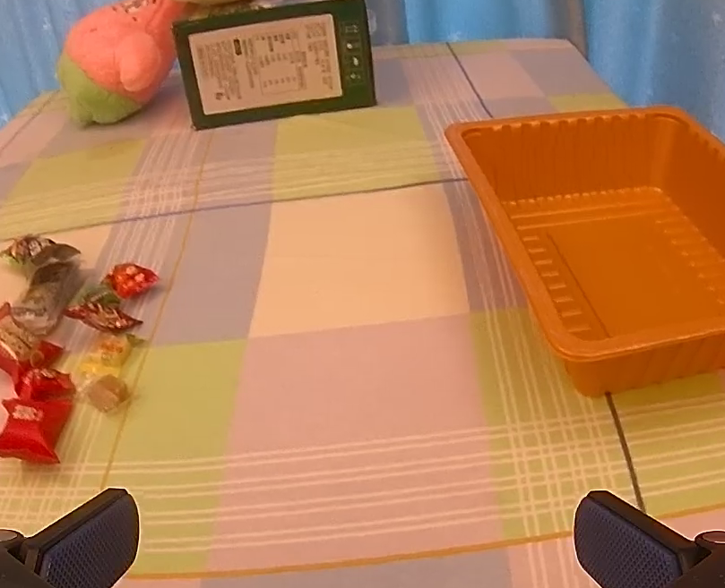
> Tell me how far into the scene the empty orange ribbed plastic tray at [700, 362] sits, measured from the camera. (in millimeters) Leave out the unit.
348
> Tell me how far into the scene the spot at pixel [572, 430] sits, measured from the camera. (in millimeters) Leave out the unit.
353
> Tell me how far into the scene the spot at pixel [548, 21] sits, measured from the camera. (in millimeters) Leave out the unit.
896
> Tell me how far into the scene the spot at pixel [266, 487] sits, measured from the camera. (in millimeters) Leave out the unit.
345
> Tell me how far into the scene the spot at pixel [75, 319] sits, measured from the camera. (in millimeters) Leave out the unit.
436
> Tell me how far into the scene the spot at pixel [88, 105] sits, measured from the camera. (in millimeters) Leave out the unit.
744
